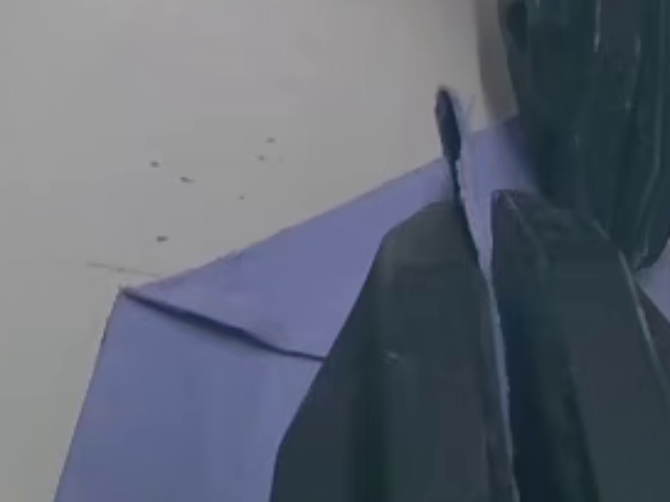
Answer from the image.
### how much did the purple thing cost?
Can't tell from a photo.

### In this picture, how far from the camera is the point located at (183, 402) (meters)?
~0.113m

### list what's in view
Dark gripper fingers, a purple sheet-like item with a fold or seam, and a pale surface with a few small dark specks.

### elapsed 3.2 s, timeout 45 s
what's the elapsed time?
3.2 s

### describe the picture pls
A close-up of dark gripper fingers over a flat purple sheet-like item lying on a pale, slightly speckled surface.

